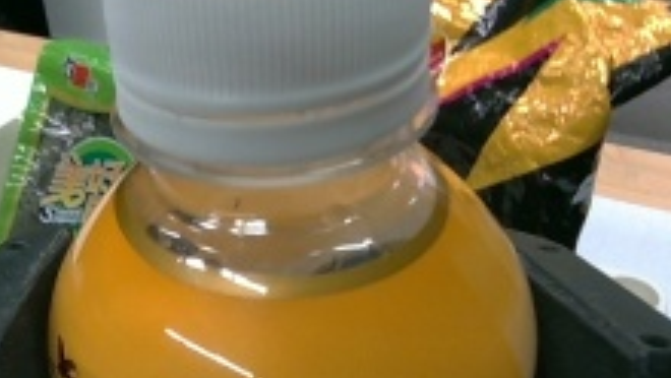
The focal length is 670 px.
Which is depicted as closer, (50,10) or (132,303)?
(132,303)

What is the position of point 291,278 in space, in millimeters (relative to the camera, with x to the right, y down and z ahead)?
(-5, 9, 67)

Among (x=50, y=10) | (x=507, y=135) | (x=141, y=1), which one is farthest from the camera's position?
(x=50, y=10)

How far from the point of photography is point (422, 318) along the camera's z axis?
0.070 metres

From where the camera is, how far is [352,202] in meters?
0.069

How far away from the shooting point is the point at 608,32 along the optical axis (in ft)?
0.573

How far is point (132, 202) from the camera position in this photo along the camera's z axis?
7.4 cm

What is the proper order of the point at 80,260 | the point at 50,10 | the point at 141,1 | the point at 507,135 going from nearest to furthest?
the point at 141,1 < the point at 80,260 < the point at 507,135 < the point at 50,10

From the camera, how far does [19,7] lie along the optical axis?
151.6cm

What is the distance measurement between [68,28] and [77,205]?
1.637m

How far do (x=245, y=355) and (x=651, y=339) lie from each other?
0.142 ft

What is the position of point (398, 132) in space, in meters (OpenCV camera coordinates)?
(0.006, -0.005, 0.066)

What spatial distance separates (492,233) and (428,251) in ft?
0.045

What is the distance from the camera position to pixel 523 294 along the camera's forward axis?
8.3 centimetres

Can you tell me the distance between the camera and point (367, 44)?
2.31 inches

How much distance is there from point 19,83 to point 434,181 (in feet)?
1.702

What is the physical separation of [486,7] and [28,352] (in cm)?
15.1

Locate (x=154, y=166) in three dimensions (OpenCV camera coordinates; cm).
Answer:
(-1.8, -0.2, 6.5)

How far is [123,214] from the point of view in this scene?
2.92 inches

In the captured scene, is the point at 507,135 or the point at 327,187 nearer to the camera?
the point at 327,187

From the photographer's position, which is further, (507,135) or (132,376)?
(507,135)

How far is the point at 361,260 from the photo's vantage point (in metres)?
0.069
